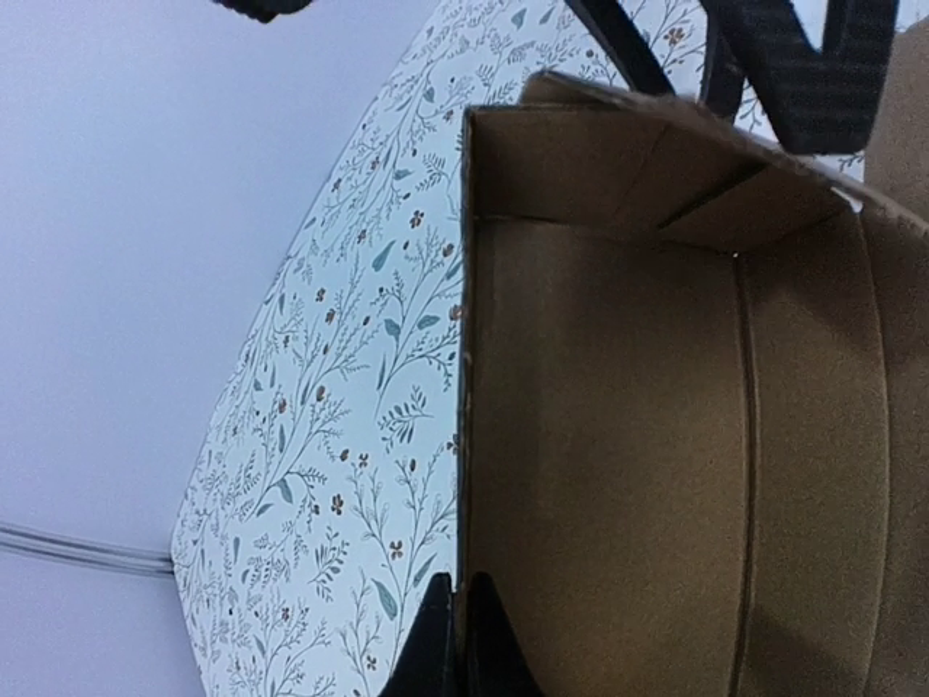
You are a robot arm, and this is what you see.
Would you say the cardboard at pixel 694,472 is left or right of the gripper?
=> right
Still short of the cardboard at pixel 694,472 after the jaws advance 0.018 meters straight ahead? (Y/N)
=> Y.
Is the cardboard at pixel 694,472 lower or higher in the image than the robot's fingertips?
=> Higher.
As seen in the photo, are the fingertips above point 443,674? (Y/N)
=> Y.
